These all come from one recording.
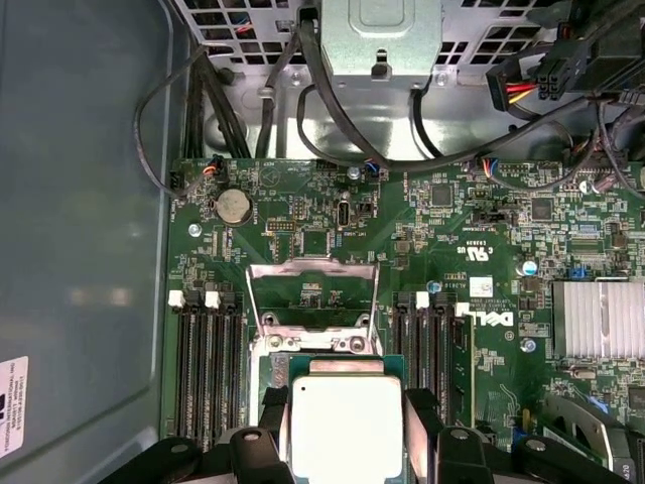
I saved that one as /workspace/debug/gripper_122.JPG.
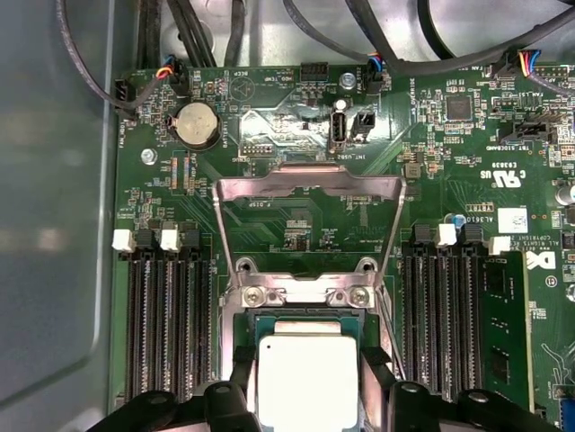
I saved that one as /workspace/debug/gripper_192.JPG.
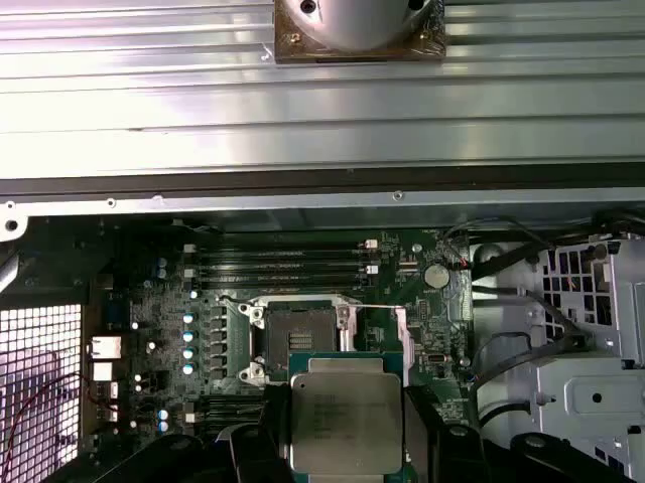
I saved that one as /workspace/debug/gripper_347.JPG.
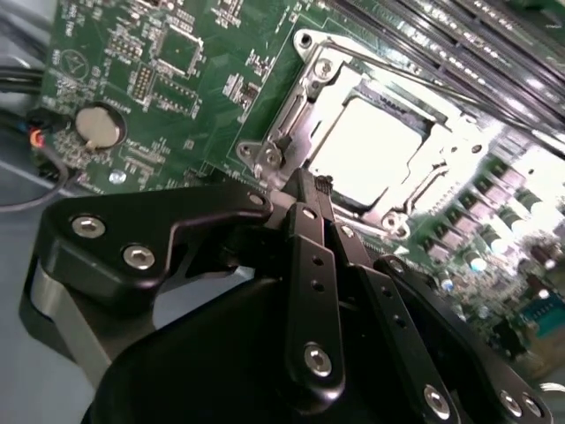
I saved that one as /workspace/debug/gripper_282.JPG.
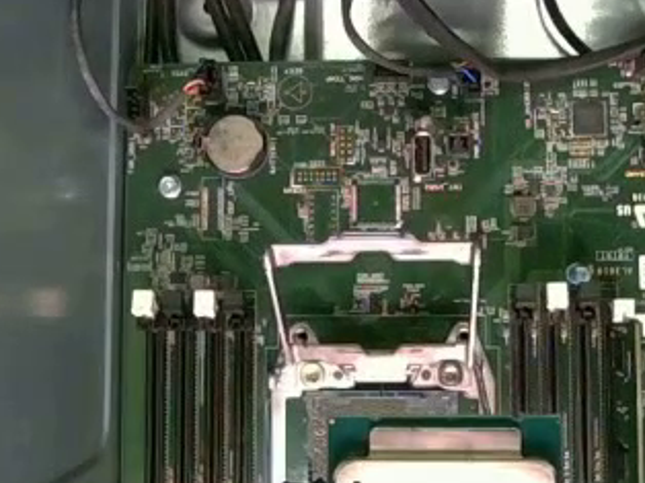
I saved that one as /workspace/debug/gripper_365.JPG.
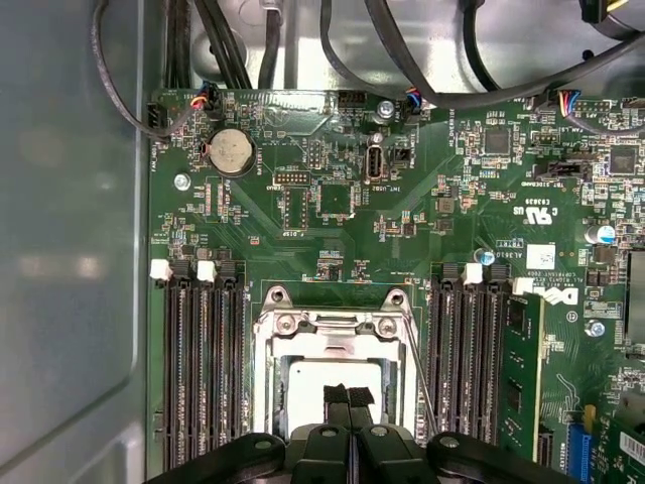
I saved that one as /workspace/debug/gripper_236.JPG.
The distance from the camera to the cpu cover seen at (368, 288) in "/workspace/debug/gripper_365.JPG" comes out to 280 mm.
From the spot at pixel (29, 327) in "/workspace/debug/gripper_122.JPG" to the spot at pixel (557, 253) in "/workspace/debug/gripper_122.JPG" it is 255 mm.
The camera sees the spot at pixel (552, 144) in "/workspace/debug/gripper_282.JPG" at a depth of 158 mm.
